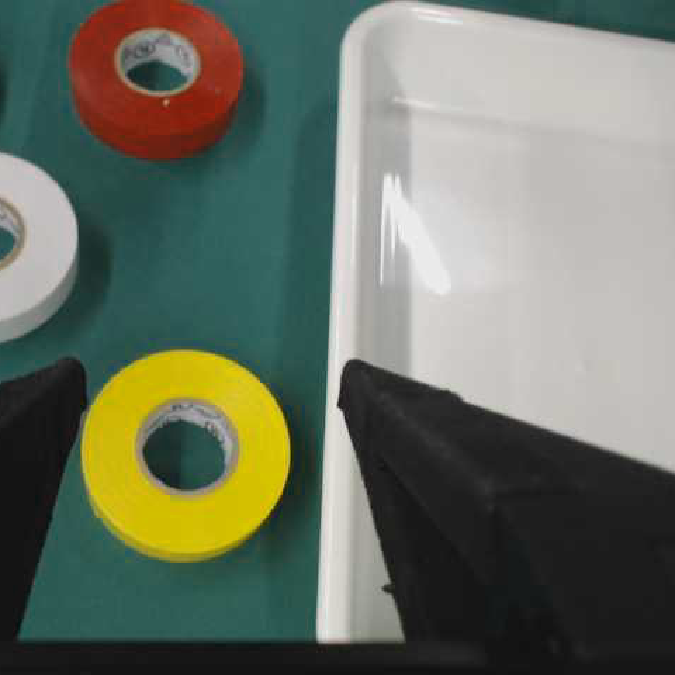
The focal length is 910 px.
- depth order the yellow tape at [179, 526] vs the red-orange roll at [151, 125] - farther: red-orange roll
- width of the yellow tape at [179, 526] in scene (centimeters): 7.3
